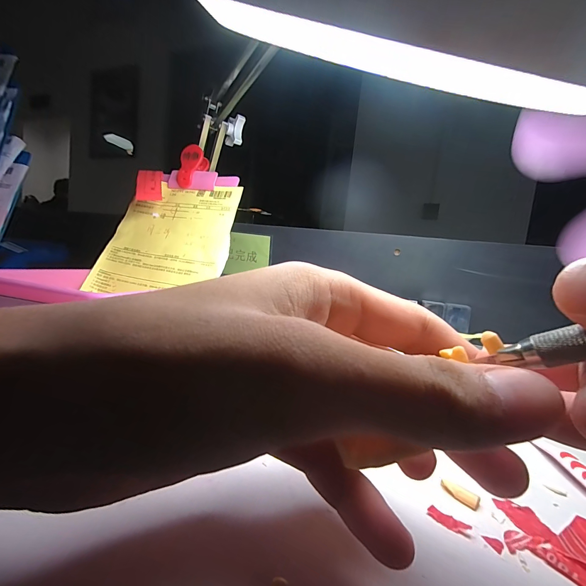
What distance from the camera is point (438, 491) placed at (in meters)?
0.148

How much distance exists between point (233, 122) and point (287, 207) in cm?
16.4

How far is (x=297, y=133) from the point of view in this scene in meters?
0.504

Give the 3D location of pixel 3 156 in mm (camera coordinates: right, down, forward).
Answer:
(-335, -158, 360)

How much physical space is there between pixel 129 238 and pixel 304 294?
0.375 metres

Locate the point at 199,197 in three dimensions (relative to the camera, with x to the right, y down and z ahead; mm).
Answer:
(-122, -125, 406)

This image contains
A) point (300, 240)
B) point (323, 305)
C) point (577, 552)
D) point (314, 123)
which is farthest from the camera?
point (300, 240)

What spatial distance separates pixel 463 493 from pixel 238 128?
0.486 meters

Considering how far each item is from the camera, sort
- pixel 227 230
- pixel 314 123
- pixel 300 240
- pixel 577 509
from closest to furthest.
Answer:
pixel 577 509 → pixel 227 230 → pixel 314 123 → pixel 300 240

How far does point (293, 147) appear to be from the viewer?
0.517 meters

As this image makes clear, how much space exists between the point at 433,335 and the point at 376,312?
23 mm

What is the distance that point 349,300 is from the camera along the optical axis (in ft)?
0.338

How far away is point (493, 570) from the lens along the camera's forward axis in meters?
0.112

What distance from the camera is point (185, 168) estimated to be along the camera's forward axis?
41.2 centimetres

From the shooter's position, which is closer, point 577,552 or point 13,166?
point 577,552

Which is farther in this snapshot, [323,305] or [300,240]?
[300,240]

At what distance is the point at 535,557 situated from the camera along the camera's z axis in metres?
0.118

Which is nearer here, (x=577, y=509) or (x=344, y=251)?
(x=577, y=509)

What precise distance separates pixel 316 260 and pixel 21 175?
16.76 inches

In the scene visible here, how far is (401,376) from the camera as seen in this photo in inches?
2.60

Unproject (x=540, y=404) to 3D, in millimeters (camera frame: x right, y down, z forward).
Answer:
(57, 26, 71)

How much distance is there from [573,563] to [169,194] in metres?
0.465

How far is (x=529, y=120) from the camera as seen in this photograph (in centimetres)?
31.6
